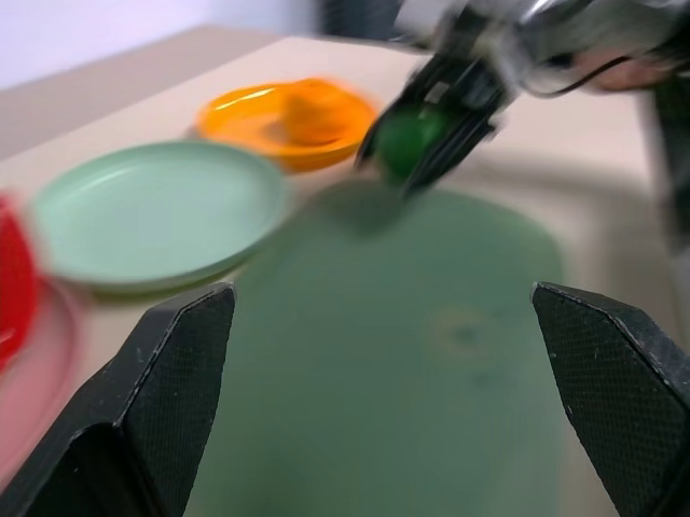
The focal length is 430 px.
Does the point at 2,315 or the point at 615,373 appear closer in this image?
the point at 615,373

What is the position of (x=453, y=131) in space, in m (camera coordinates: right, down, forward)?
(0.072, -0.086, 0.282)

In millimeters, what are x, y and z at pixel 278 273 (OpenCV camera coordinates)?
(-46, 8, 293)

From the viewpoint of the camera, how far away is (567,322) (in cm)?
8.4

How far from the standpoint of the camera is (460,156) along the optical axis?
293 millimetres

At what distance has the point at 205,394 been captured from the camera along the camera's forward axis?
8.0cm

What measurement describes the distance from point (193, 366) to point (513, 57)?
28.0 centimetres

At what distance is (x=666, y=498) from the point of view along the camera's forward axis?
0.065 metres

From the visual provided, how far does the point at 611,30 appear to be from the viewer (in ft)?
0.925

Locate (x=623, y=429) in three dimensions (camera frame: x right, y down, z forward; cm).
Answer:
(4.6, 2.8, 6.9)

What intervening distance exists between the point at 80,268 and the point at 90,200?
0.098 metres

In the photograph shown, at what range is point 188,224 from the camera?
0.336 meters

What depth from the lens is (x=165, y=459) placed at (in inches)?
2.53

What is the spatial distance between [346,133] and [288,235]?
17.4 centimetres

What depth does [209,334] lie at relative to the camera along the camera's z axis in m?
0.084

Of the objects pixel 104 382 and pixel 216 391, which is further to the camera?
pixel 216 391

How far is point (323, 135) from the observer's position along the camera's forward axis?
0.436 m

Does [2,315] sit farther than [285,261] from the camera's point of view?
No

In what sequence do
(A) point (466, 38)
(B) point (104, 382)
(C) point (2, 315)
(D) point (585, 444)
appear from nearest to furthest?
1. (B) point (104, 382)
2. (D) point (585, 444)
3. (C) point (2, 315)
4. (A) point (466, 38)

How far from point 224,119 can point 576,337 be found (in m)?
0.480

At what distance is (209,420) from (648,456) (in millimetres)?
75

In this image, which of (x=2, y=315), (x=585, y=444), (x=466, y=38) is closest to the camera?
(x=585, y=444)

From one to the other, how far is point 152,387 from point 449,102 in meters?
0.270
